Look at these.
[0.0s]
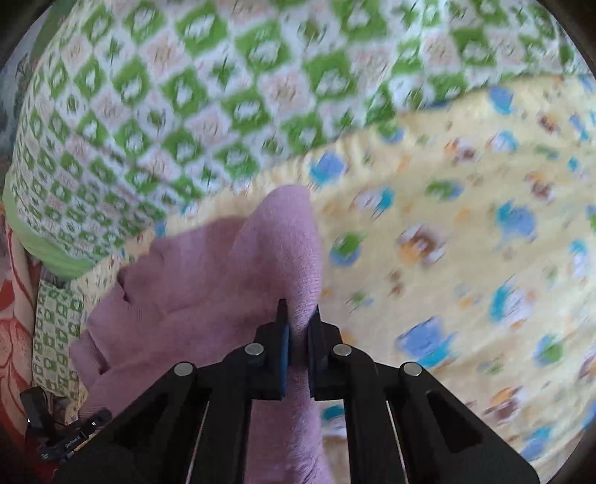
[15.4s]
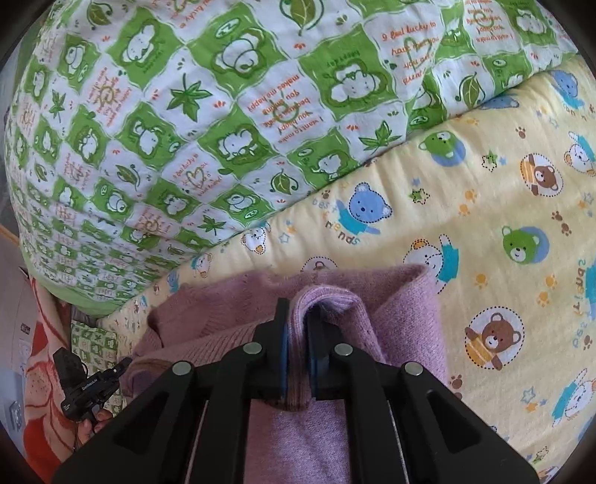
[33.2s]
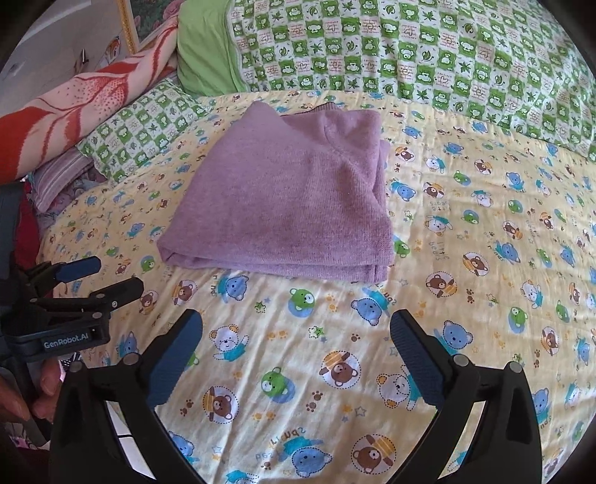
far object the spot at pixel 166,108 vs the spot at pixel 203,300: spot at pixel 166,108
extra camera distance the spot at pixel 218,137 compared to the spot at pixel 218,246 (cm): 23.2
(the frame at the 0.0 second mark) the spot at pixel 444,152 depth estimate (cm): 15.1
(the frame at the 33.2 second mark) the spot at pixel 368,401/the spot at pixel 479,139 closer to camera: spot at pixel 368,401
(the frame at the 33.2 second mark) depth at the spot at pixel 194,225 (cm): 22.2
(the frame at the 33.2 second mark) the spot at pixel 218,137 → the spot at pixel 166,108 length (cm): 23.1
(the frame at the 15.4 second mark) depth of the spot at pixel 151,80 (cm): 8.6
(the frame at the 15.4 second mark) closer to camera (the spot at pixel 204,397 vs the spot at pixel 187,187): spot at pixel 204,397
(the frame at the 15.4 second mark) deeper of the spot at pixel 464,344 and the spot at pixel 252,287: spot at pixel 252,287
